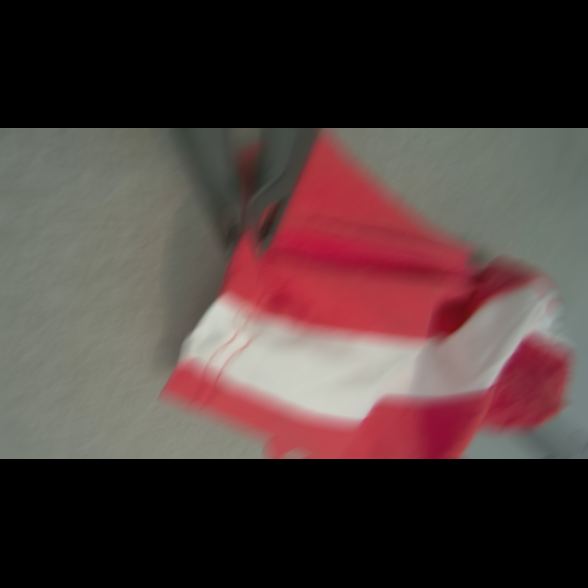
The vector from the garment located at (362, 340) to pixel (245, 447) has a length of 5.6 inches.
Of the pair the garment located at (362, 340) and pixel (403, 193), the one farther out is pixel (403, 193).
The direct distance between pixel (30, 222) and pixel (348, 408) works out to 5.3 inches.
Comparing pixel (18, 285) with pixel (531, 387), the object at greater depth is pixel (531, 387).
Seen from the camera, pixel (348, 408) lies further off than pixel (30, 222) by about 1.6 inches.
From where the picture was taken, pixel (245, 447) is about 8.8 inches away.
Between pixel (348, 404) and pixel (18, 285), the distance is 5.2 inches.
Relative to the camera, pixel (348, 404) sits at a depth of 5.2 inches.
